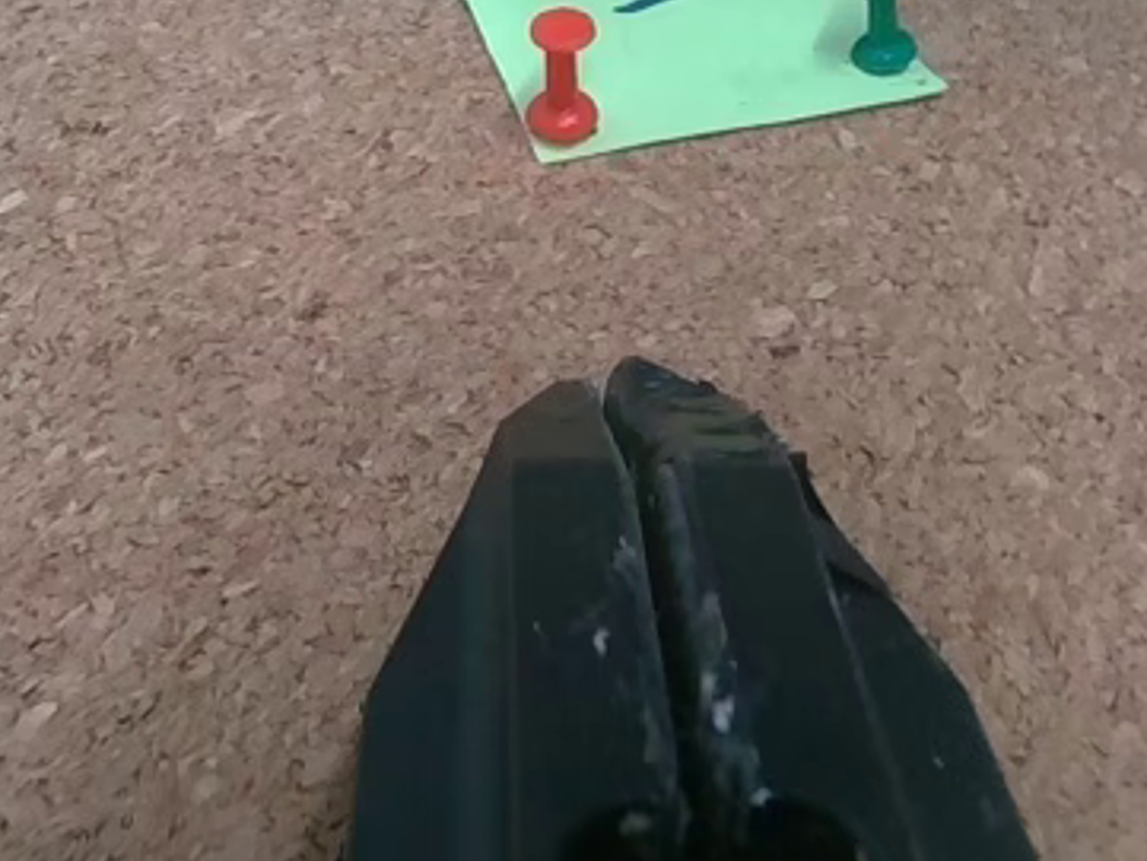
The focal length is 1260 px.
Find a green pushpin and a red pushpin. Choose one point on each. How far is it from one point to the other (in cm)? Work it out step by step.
Green pushpin: pixel (884, 17), depth ≈ 14.7 cm
Red pushpin: pixel (560, 68), depth ≈ 13.2 cm
Offset in the image plane ≈ 4.0 cm
Depth offset = 14.7 - 13.2 = 1.5 cm
Distance = sqrt(offset in the image plane^2 + depth offset^2) = sqrt(4.0^2 + 1.5^2) = 4.3 cm
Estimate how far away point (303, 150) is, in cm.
13.7
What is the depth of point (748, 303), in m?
0.124
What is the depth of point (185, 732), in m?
0.092
